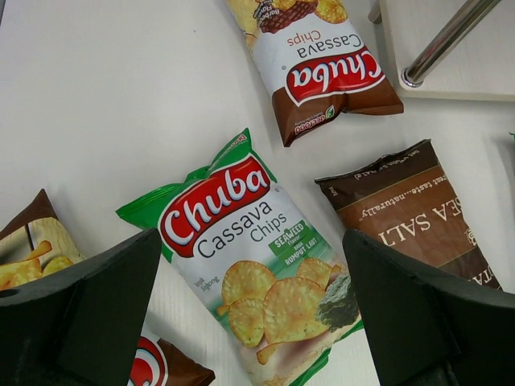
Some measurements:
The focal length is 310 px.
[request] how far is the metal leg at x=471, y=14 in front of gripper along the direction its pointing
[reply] Approximately 9.7 inches.
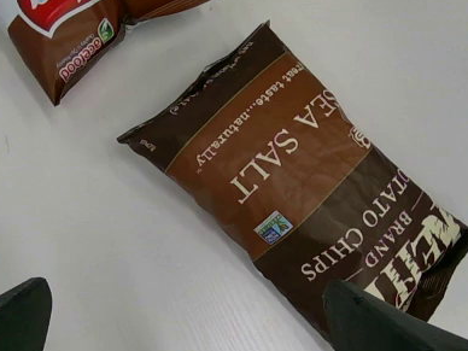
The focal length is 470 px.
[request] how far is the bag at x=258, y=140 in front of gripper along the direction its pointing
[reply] Approximately 7.5 inches.
